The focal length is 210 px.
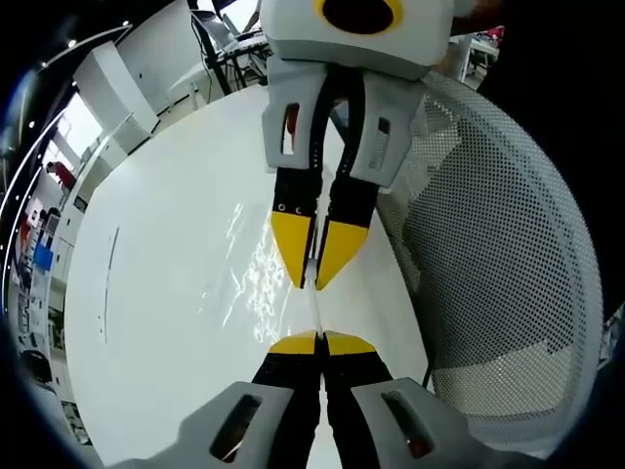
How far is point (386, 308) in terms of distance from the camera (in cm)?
19.9

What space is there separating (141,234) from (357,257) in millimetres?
431

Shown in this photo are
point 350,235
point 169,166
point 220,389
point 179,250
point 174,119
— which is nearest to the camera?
point 350,235

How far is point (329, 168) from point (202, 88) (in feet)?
7.82

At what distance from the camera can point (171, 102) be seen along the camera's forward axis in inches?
109.81

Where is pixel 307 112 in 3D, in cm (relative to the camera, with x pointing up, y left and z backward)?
(6.1, 0.6, -9.0)

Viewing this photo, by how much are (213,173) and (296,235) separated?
30.8 cm

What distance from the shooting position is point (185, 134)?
0.47 meters

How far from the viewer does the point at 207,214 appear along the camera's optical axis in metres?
0.30

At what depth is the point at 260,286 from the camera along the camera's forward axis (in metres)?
0.23

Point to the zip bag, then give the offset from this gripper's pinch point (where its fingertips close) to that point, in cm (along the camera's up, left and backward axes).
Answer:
[256, 274], offset (0.4, 7.2, -11.6)

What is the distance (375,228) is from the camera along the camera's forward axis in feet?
0.79

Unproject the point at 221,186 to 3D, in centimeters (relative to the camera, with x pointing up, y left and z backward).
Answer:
(8.5, 16.8, -32.3)

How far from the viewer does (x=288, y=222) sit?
0.13 m

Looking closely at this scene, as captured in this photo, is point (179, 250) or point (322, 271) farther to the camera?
point (179, 250)

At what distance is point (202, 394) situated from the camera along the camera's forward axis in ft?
0.57

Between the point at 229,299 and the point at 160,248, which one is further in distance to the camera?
the point at 160,248

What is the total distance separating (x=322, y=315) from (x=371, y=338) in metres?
0.06

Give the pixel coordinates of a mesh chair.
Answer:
(497, 284)
